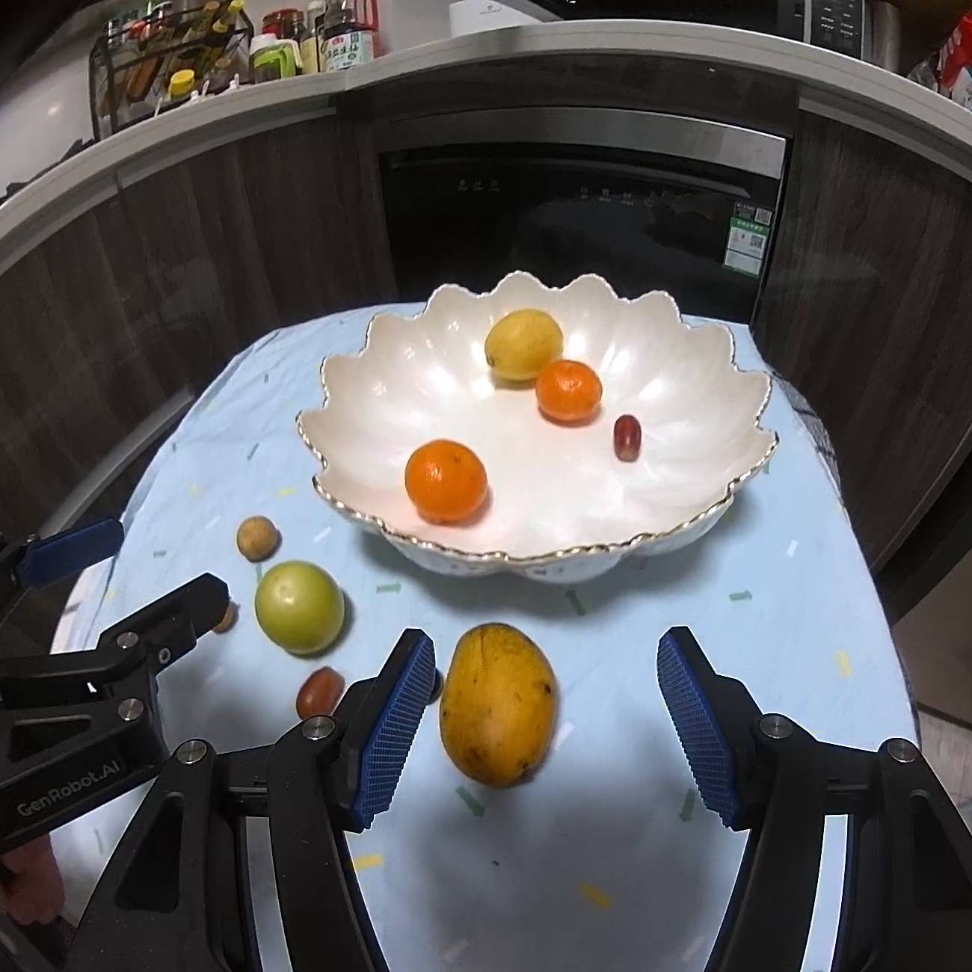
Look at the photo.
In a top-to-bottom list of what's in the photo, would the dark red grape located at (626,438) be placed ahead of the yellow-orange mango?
yes
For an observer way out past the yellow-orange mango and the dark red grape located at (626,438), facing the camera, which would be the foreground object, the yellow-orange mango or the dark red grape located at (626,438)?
the dark red grape
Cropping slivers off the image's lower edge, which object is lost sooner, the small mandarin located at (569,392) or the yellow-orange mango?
the yellow-orange mango
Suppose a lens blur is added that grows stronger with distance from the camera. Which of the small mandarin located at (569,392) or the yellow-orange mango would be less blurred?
the yellow-orange mango
